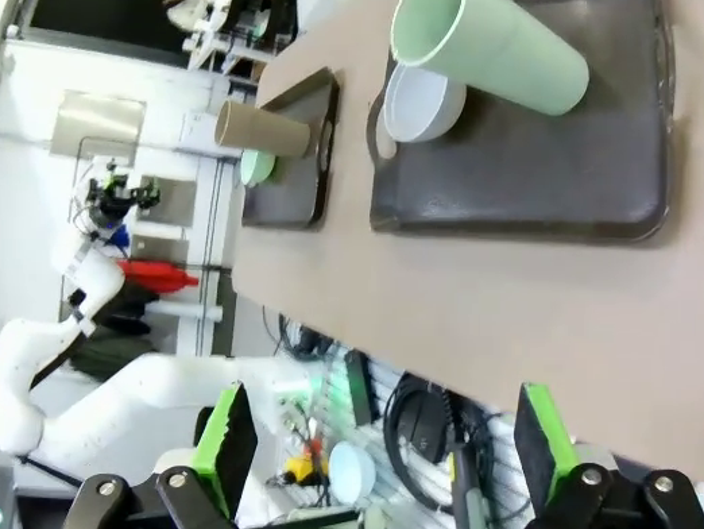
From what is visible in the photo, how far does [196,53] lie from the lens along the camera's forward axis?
315.6cm

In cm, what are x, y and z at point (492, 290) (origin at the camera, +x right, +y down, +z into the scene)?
(13.6, 2.6, 46.0)

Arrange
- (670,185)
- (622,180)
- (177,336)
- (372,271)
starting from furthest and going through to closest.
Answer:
(177,336) → (372,271) → (622,180) → (670,185)

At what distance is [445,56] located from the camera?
0.303 metres

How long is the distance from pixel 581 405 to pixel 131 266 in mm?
4033

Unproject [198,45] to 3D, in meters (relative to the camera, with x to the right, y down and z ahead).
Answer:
(-1.106, -1.553, 3.138)

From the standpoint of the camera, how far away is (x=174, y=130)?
4019 mm

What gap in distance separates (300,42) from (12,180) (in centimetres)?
357.0

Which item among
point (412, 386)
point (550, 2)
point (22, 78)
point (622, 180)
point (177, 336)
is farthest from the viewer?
point (177, 336)

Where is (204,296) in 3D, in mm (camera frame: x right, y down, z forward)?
(-1369, 293, 4390)

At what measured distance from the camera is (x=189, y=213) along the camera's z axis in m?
4.230

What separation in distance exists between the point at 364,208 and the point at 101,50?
13.395 ft

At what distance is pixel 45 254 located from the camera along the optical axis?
139.81 inches

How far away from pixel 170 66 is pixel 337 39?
12.225 feet

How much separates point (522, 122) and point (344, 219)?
352 millimetres

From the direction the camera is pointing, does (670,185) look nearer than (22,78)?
Yes

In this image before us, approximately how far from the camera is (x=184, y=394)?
91.6 cm

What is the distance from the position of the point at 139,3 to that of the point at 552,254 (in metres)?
4.547

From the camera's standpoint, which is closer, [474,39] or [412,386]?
[474,39]

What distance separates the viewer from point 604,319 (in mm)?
348

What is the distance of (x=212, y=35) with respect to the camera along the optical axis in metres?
2.851

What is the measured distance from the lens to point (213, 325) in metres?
4.473
